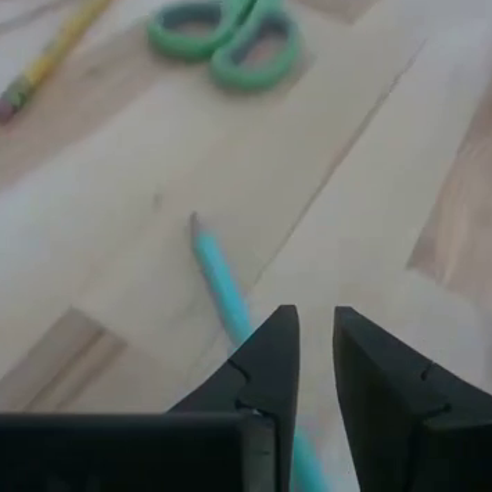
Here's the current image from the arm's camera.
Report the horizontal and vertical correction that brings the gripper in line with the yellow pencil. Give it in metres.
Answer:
Lining the jaws up with the yellow pencil requires a translation of 0.119 m left and 0.051 m up.
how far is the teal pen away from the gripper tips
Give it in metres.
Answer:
The gap between the jaw tips and the teal pen is about 0.061 m.
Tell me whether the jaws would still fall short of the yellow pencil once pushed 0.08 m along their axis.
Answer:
Yes.
